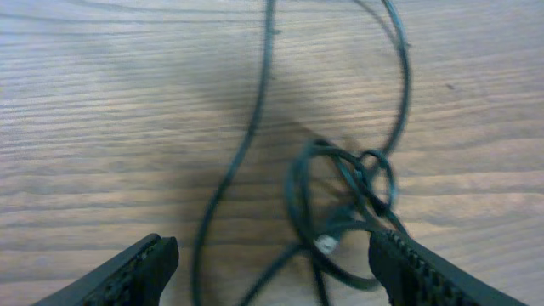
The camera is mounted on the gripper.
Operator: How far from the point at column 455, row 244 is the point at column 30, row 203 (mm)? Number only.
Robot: 260
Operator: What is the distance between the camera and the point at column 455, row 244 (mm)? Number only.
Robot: 169
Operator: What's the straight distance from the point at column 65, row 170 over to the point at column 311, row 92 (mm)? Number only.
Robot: 175
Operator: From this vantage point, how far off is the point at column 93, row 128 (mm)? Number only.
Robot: 187
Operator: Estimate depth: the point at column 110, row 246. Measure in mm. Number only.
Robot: 157
